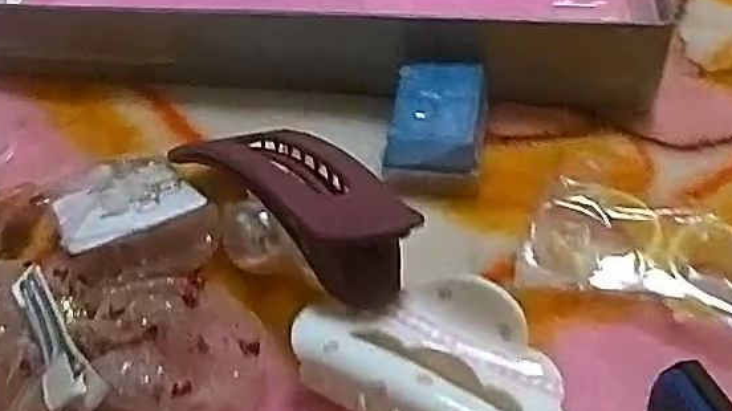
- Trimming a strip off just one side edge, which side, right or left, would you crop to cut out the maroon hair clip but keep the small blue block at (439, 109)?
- Left
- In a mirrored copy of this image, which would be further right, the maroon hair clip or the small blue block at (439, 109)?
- The maroon hair clip
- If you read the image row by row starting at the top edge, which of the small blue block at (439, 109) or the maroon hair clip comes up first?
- The small blue block
